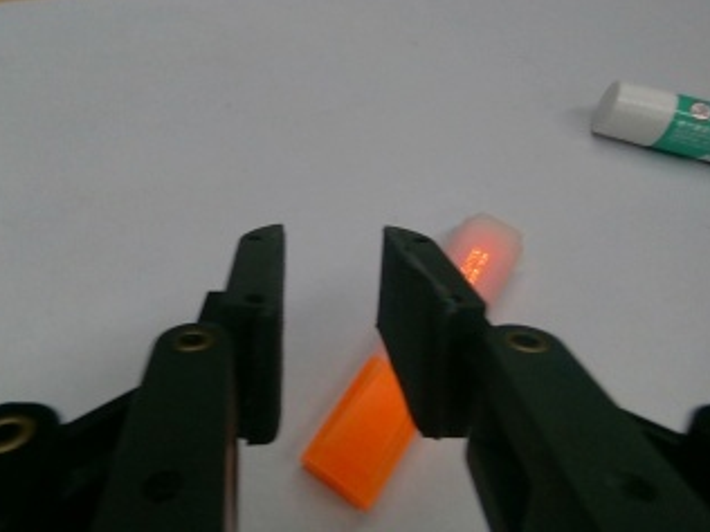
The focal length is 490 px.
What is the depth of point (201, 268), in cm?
18.9
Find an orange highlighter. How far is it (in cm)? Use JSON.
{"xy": [356, 450], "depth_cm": 14.1}
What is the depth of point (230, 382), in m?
0.066
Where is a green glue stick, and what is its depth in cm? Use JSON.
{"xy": [666, 122], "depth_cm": 22.5}
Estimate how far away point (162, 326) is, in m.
0.173
